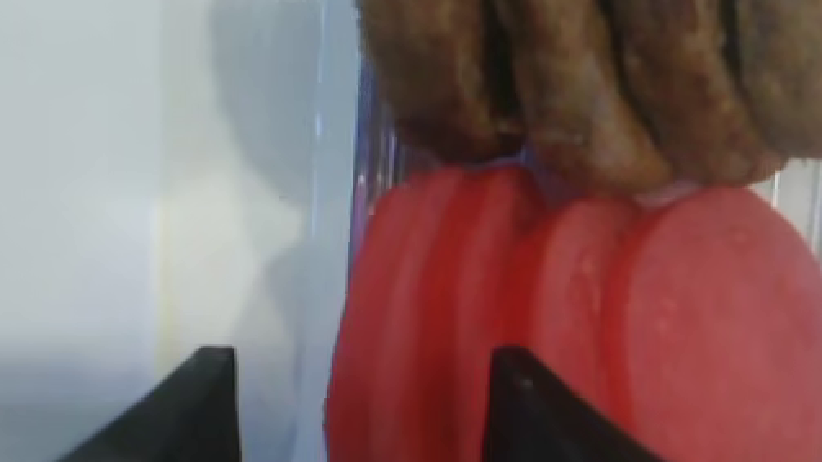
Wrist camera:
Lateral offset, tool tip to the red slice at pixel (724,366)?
0.077 m to the right.

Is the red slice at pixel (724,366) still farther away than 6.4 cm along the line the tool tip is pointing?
No.

